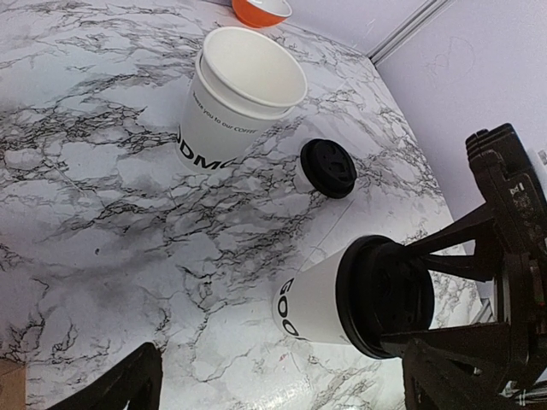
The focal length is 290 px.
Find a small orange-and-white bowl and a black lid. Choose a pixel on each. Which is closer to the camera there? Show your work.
Small orange-and-white bowl: pixel (255, 13), depth ≈ 40.0 cm
Black lid: pixel (327, 164), depth ≈ 36.3 cm
Depths: 36.3 < 40.0
Closer to the camera: black lid
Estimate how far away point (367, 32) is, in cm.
63.8
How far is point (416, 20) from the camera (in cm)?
60.2
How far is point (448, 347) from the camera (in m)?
0.117
